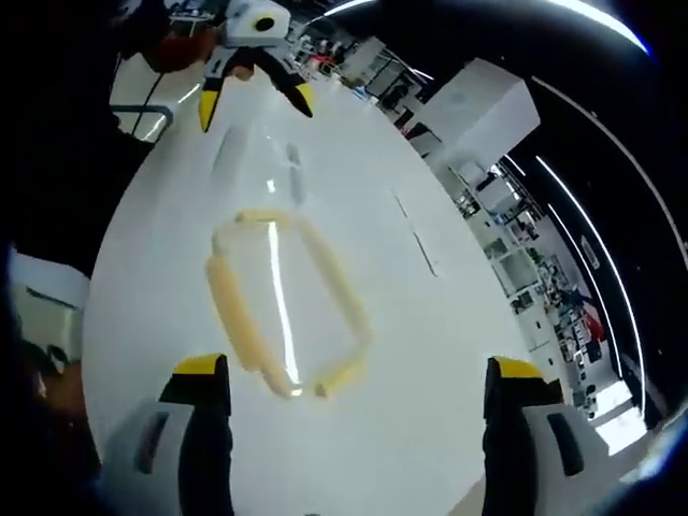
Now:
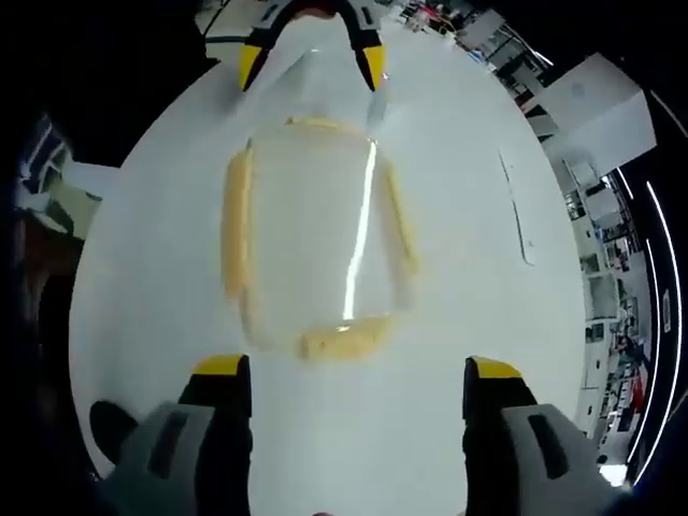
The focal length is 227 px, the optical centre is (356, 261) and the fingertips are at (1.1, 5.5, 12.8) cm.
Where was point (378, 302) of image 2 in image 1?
[349, 348]
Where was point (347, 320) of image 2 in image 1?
[334, 366]
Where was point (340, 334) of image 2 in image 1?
[334, 377]
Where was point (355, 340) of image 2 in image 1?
[343, 378]
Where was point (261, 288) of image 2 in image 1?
[279, 359]
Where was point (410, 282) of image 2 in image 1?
[364, 325]
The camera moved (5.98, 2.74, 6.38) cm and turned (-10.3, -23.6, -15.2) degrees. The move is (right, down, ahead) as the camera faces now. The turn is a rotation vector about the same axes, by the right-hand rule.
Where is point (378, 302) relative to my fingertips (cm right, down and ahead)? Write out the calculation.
In image 1: (349, 348)
Lens distortion: small
Without the rotation = (349, 348) rotated by (10.3, 23.6, 15.2) degrees = (426, 315)
Disparity in x = 426 - 378 = 48 px
Pixels from centre = 426 - 356 = 70 px
Depth = (focal length × move right - pixels from centre × move ahead) / disparity = (227 × 5.98 - 70 × 6.38) / 48 = (1357.46 - 446.6) / 48 = 910.86 / 48 = 19.0 cm
Right of the camera = (x - centre x) × depth / focal length = (378 - 356) × 19.0 / 227 = 1.8 cm
Down from the camera = (y - centre y) × depth / focal length = (302 - 261) × 19.0 / 227 = 3.4 cm
Offset = (right, down, depth) - fingertips = (1.8, 3.4, 19.0) - (1.1, 5.5, 12.8) = (0.7, -2.1, 6.2) cm
Between the fingers? no
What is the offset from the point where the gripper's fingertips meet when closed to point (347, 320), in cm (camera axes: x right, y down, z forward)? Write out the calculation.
In image 1: (334, 366)
Lens distortion: small
Without the rotation = (334, 366) rotated by (10.3, 23.6, 15.2) degrees = (406, 325)
Disparity in x = 406 - 347 = 59 px
Pixels from centre = 406 - 356 = 50 px
Depth = (focal length × move right - pixels from centre × move ahead) / disparity = (227 × 5.98 - 50 × 6.38) / 59 = (1357.46 - 319) / 59 = 1038.46 / 59 = 17.6 cm
Right of the camera = (x - centre x) × depth / focal length = (347 - 356) × 17.6 / 227 = -0.7 cm
Down from the camera = (y - centre y) × depth / focal length = (320 - 261) × 17.6 / 227 = 4.6 cm
Offset = (right, down, depth) - fingertips = (-0.7, 4.6, 17.6) - (1.1, 5.5, 12.8) = (-1.8, -0.9, 4.8) cm
Between the fingers? no
